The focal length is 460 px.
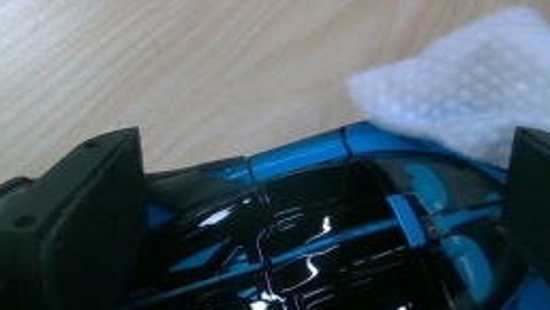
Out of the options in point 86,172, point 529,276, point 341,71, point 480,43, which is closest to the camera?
point 86,172

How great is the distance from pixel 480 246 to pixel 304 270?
35mm

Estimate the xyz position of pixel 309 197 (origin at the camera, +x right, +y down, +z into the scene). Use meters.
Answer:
(0.007, 0.009, 0.098)

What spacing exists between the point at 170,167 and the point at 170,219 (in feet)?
0.132

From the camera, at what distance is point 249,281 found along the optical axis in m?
0.088

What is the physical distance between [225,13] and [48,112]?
0.071 meters

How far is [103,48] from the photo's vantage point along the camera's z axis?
0.526 ft

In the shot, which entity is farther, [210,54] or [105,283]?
[210,54]

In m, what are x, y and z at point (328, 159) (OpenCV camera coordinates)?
(0.013, 0.001, 0.113)

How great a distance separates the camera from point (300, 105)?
0.150m

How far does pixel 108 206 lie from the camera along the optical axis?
2.90 inches

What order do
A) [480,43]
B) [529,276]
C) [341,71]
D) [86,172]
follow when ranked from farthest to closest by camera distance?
1. [341,71]
2. [480,43]
3. [529,276]
4. [86,172]

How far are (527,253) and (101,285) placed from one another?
74 millimetres

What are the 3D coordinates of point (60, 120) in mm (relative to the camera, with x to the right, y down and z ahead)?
(-67, -11, 145)

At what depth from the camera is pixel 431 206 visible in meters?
0.105

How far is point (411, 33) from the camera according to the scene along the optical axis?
0.553ft

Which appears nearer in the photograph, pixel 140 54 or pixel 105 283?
pixel 105 283

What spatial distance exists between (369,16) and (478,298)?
0.368 feet

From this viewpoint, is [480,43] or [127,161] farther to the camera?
[480,43]

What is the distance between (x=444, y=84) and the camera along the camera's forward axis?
12.3cm

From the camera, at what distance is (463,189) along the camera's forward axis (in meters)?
0.108

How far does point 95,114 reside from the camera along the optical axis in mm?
146
